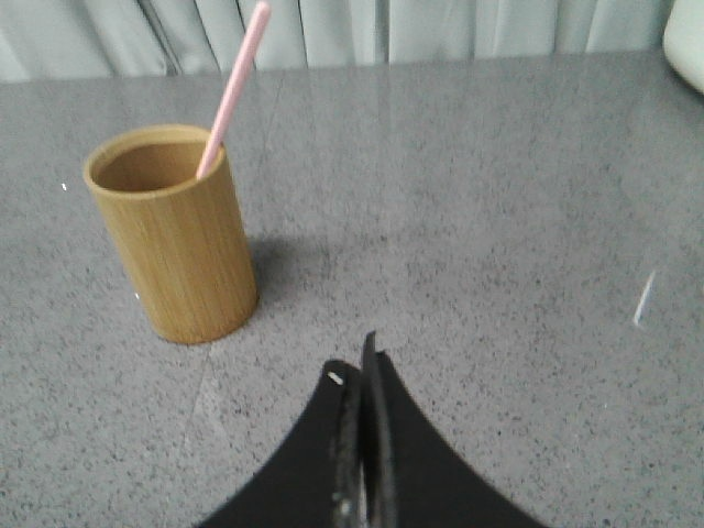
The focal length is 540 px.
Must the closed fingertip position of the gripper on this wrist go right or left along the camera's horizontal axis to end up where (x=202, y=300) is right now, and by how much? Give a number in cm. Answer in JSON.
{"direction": "left", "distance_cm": 9.8}

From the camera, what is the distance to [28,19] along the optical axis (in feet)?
2.278

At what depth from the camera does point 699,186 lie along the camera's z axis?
0.482m

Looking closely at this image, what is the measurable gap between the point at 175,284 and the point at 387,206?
0.215 metres

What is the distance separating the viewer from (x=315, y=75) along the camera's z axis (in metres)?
0.708

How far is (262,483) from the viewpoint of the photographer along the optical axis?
0.071 m

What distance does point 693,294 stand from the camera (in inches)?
15.30

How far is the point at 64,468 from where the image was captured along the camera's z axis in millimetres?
320

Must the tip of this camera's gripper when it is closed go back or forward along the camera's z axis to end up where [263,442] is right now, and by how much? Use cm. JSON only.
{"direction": "forward", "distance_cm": 20.7}

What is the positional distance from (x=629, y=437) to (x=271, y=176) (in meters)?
0.373

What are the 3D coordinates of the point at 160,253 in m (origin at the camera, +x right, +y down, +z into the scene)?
(-0.111, 0.001, 0.321)

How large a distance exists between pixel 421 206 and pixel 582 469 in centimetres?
25.2

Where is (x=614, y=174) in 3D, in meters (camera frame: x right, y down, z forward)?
(0.245, -0.071, 0.503)

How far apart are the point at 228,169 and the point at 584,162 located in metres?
0.356

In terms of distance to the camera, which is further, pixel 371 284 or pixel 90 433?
pixel 371 284

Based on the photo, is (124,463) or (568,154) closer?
(124,463)

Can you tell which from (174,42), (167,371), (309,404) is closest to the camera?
(309,404)

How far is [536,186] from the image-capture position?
49.7cm

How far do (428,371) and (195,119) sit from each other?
43.4cm

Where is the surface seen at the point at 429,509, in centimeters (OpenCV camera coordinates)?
(0.9, 3.0, 6.3)

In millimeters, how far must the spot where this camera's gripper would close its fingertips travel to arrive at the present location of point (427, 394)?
236

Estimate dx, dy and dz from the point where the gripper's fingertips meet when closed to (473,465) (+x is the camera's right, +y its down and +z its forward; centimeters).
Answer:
(6.7, 8.8, 18.9)

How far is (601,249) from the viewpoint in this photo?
42.9 cm

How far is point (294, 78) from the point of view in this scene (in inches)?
27.70

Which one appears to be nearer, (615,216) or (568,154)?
(615,216)

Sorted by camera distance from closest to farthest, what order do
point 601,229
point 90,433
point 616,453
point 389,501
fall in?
1. point 389,501
2. point 616,453
3. point 90,433
4. point 601,229

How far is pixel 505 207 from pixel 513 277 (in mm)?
88
